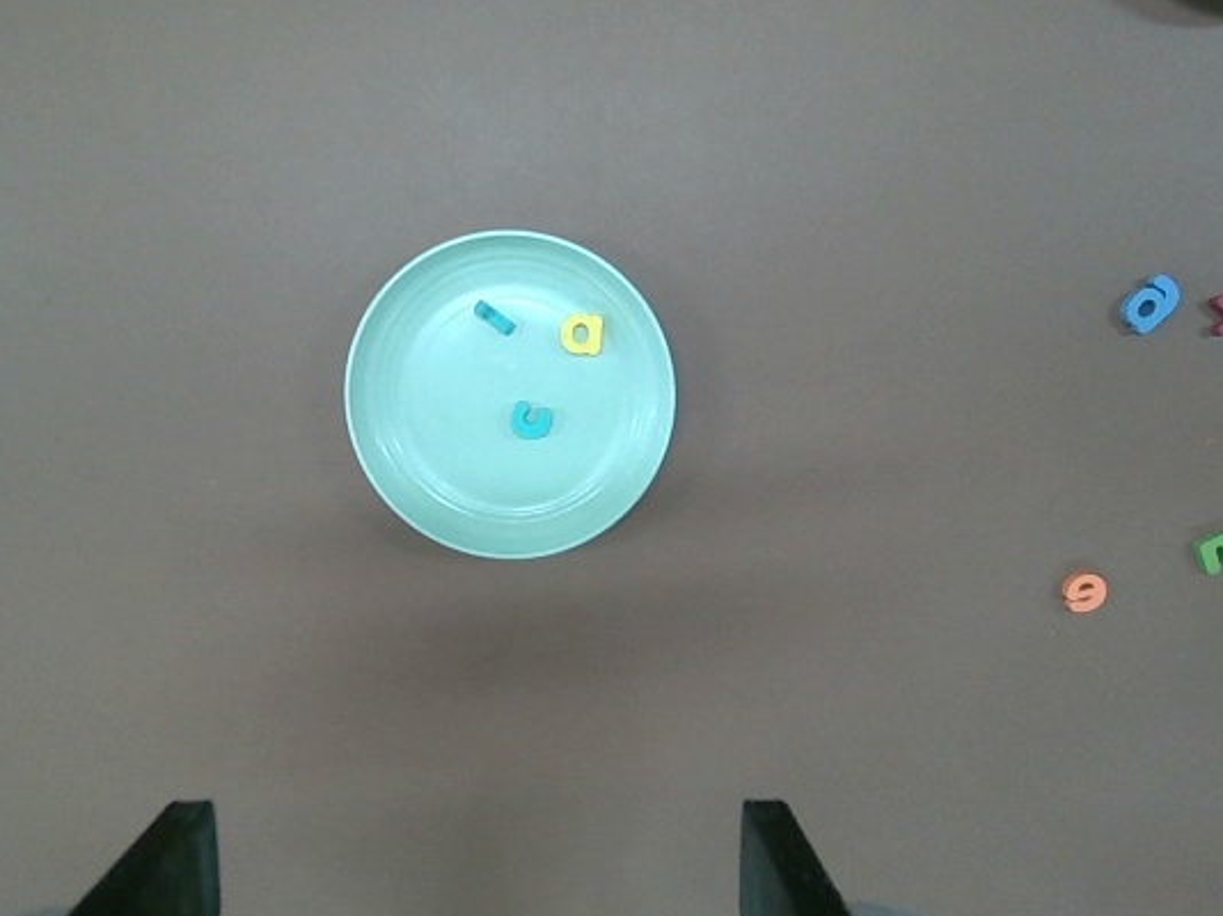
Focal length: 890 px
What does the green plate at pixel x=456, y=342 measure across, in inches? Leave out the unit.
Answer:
7.7
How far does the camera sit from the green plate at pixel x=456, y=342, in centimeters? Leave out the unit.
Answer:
54.1
